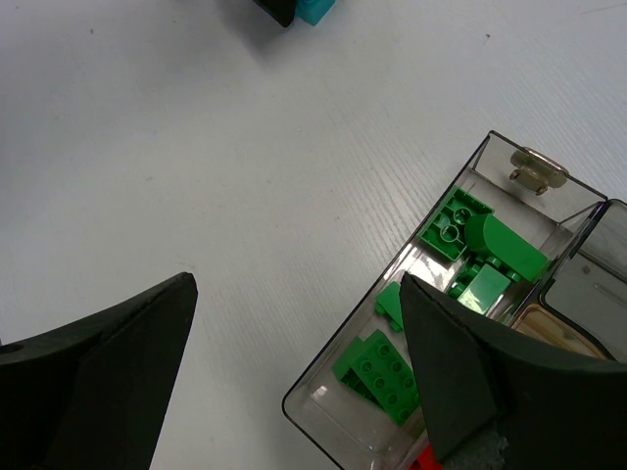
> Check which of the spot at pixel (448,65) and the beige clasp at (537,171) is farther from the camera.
spot at pixel (448,65)
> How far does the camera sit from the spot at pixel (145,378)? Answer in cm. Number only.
10.6
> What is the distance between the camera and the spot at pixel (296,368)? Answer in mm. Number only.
305
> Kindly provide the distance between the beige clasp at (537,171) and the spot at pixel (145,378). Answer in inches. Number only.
10.2
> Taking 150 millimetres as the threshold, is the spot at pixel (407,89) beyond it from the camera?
Yes.
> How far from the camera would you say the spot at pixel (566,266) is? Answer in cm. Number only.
27.8
